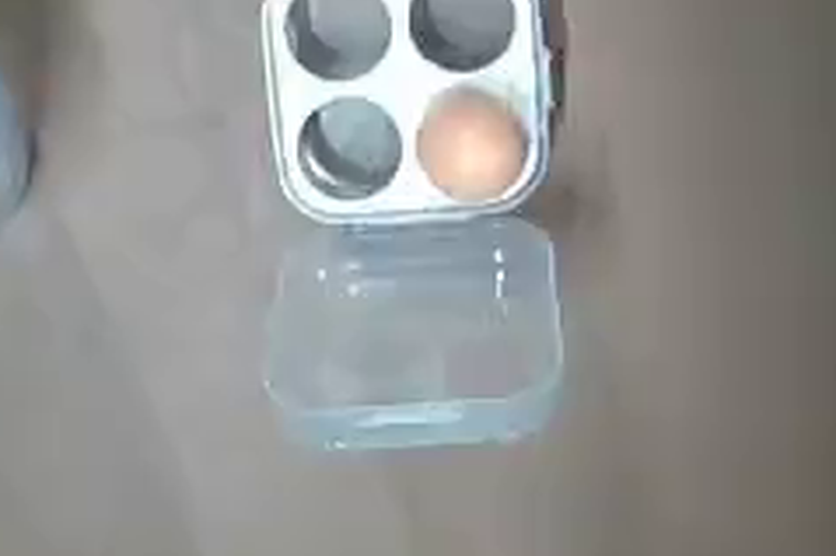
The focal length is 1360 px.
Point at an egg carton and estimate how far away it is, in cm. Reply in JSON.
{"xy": [376, 29], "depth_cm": 52.5}
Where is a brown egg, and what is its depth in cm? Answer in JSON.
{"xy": [470, 134], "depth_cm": 50.7}
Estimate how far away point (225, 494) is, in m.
0.60
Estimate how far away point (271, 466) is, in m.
0.59
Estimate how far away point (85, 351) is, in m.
0.58
